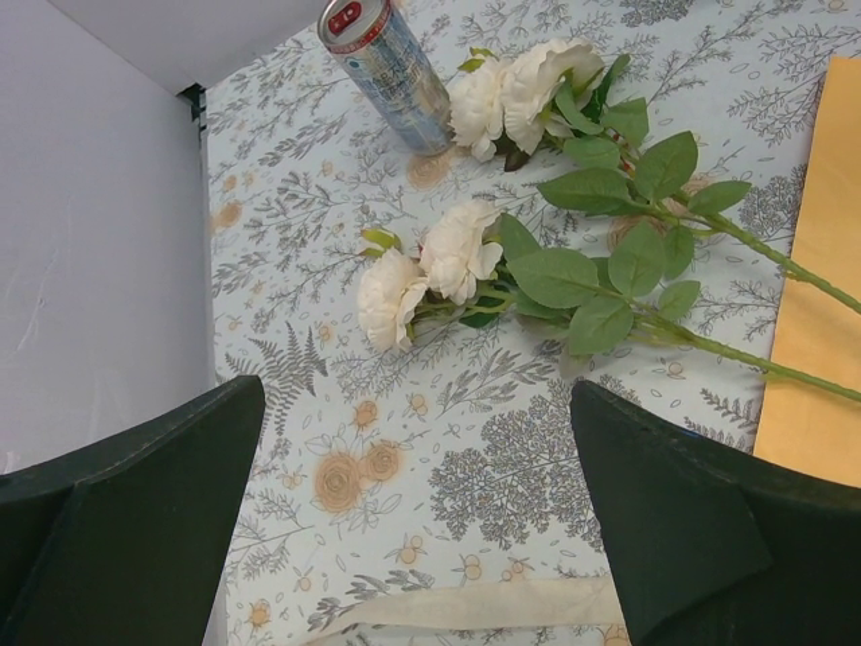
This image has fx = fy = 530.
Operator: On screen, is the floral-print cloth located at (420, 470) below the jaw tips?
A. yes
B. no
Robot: A
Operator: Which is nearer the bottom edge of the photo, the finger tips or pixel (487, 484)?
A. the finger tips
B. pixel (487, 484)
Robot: B
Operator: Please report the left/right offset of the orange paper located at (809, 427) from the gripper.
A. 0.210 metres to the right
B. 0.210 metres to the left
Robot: A
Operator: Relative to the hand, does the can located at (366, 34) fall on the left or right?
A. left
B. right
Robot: A
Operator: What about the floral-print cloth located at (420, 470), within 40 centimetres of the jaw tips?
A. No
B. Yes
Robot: B
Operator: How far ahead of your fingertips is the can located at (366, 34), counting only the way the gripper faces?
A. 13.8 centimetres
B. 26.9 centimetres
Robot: B
